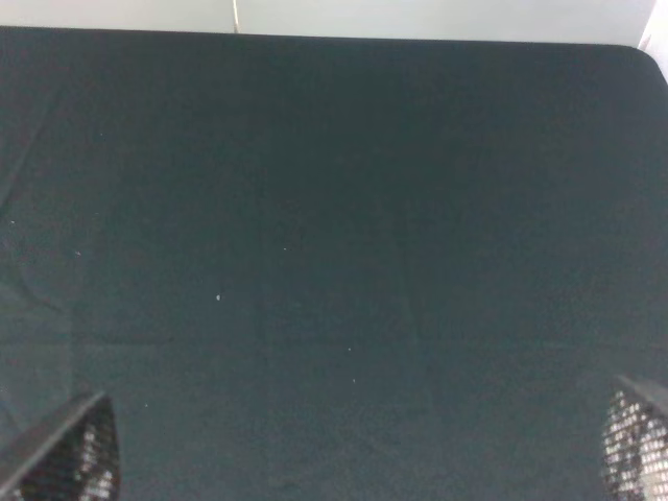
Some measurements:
distance from camera to the surface at (108, 382) - 402 mm
depth reading for the surface at (123, 122) - 556 mm
the surface at (137, 423) depth value - 387 mm
the surface at (583, 287) vs the surface at (556, 102) nearer camera - the surface at (583, 287)
